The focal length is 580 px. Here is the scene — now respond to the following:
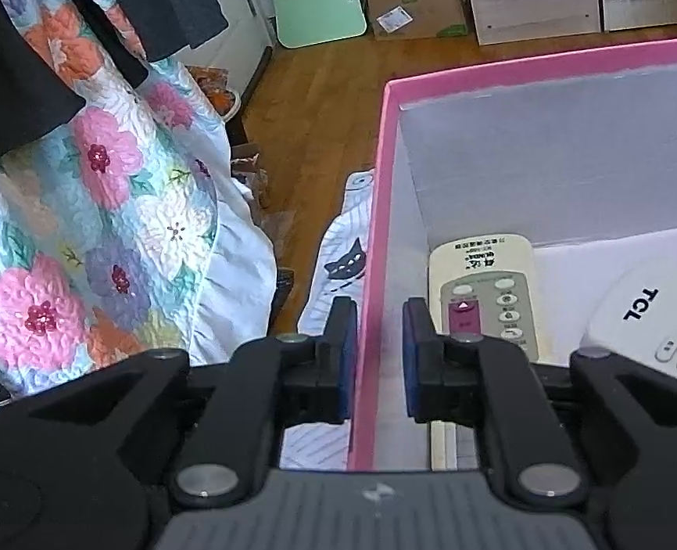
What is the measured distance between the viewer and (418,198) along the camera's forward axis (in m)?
0.277

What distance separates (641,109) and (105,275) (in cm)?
85.0

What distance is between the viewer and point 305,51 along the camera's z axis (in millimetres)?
2274

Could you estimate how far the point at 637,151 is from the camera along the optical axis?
9.51 inches

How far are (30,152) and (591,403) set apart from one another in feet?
2.853

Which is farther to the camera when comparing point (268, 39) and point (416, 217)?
point (268, 39)

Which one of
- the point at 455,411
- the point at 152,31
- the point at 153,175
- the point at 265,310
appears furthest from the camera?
the point at 265,310

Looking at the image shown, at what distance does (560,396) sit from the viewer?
0.087m

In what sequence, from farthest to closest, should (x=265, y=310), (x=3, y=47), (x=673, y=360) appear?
(x=265, y=310)
(x=3, y=47)
(x=673, y=360)

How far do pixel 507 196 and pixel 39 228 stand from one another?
66.9 centimetres

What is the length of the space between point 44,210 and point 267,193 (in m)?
0.906

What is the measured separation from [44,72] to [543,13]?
167.4 cm

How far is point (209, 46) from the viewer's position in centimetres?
185.3

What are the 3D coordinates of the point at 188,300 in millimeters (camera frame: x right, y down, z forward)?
(-274, 52, 1047)

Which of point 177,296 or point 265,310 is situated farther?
point 265,310

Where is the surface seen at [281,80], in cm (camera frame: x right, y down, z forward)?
(-22.2, -73.5, 214.3)

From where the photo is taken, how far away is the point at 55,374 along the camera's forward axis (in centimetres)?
72.7

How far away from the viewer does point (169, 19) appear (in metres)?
0.781

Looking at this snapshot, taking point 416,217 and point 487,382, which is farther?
point 416,217

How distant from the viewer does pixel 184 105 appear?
1.067 meters

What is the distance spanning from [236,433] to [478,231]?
236mm

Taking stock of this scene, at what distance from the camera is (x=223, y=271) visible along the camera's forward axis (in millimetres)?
1105

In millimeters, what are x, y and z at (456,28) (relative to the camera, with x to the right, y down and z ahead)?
(437, -900, 1990)
